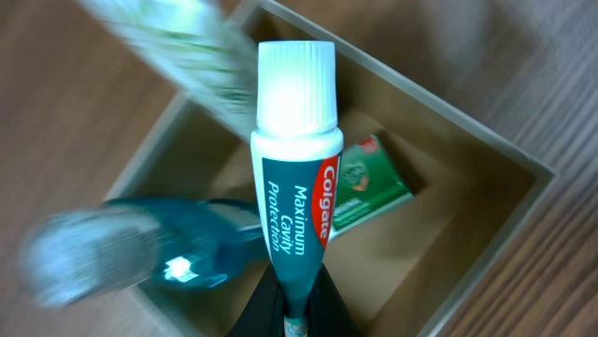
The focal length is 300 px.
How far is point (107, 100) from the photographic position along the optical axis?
1.055 feet

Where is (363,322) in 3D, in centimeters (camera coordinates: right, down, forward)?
(5.1, 12.1, 23.9)

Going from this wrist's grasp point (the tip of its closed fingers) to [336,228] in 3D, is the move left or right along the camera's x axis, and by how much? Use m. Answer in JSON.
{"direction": "right", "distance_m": 0.029}

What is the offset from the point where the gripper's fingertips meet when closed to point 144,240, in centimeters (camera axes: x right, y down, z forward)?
(-6.6, -0.3, 3.4)

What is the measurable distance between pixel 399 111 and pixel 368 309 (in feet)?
0.51

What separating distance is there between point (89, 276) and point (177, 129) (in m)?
0.11

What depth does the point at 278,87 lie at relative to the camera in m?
0.06

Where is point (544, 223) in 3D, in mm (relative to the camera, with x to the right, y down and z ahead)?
(181, 40, 221)

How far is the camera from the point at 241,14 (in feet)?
0.60

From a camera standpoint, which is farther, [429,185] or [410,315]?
[429,185]

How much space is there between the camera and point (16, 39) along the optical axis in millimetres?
361

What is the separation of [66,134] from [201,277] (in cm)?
29.4

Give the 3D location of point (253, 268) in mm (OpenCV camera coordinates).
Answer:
(-40, 86, 263)

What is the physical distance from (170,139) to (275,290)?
0.494 ft

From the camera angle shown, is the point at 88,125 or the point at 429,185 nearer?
the point at 429,185

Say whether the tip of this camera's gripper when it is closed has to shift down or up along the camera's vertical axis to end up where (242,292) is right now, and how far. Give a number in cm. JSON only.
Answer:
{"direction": "down", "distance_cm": 7.3}

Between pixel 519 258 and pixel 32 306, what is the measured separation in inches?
18.06

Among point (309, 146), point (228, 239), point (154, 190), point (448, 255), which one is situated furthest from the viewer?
point (154, 190)

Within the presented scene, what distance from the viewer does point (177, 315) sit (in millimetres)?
182

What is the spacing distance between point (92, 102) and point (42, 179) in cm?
10.1

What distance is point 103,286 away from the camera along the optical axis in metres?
0.11

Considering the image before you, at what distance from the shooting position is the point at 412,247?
0.24 meters

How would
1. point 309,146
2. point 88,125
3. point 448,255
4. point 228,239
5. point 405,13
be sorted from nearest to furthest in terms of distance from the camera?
point 309,146, point 228,239, point 448,255, point 405,13, point 88,125

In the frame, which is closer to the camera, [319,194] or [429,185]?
[319,194]

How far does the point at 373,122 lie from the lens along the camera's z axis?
25.6cm

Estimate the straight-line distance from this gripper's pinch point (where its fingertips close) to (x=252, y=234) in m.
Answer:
0.10

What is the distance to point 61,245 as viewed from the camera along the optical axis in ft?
0.33
